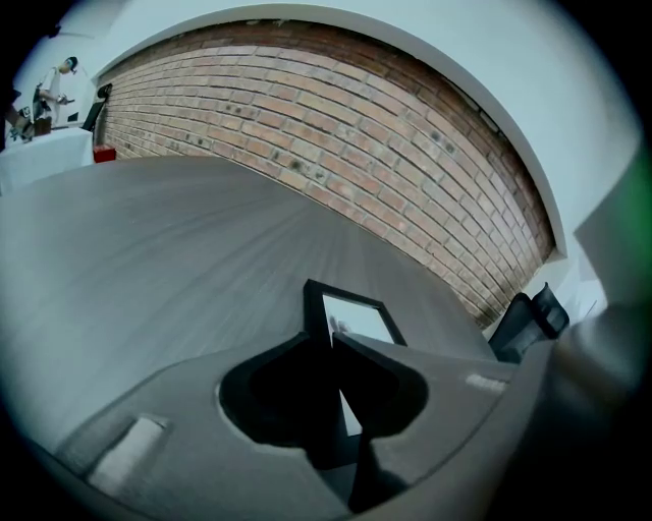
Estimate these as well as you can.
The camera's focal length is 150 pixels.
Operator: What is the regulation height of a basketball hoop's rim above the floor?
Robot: A regulation basketball rim is 10 feet, or about 3.05 metres, above the floor.
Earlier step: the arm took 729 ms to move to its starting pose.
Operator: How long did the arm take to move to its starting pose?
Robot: The arm took 729 ms to move to its starting pose.
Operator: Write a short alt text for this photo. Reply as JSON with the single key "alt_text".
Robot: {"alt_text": "Fisheye view of a black-framed white rectangle on a smooth grey surface, with an arched brick wall behind it"}
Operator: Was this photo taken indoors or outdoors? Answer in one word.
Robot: Indoors
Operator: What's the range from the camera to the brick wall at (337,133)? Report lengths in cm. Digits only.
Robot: 46.1
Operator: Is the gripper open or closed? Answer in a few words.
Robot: Closed or nearly closed
